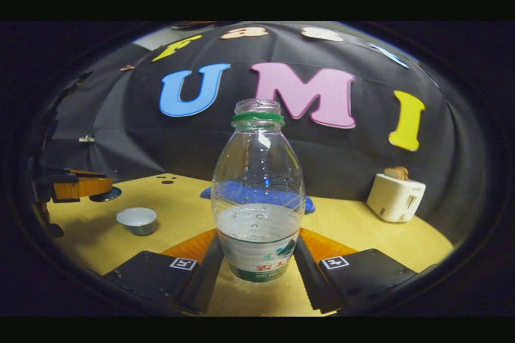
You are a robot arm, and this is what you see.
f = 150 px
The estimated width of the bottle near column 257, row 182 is 64 millimetres.
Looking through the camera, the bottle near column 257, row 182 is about 92 millimetres away.
